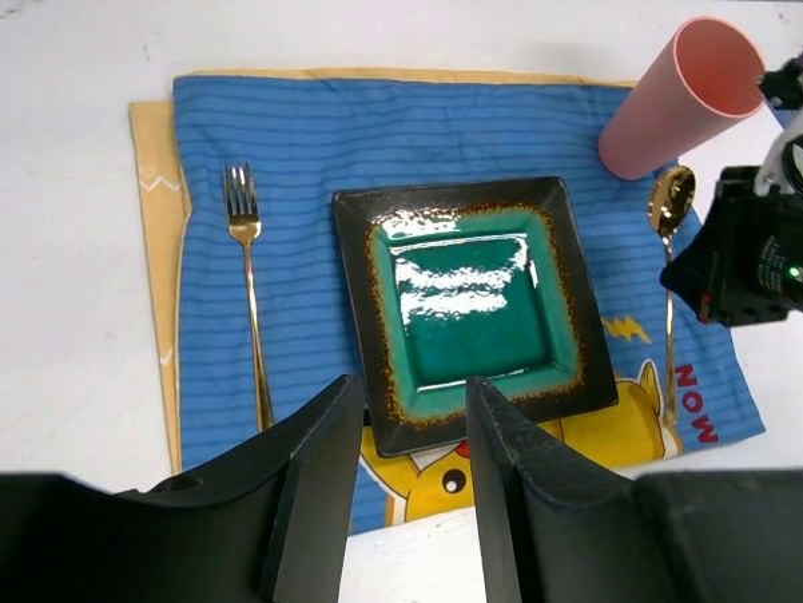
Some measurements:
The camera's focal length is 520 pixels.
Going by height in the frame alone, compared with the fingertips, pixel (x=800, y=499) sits lower.
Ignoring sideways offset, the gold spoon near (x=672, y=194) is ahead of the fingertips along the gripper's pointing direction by 247 mm.
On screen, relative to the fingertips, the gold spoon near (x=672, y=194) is higher.
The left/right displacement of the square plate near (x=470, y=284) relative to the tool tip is 39 mm to the right.
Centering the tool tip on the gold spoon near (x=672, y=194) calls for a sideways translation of 191 mm to the right.
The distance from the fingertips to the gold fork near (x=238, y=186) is 317 mm.
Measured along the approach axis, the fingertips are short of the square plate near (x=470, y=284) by 219 mm.
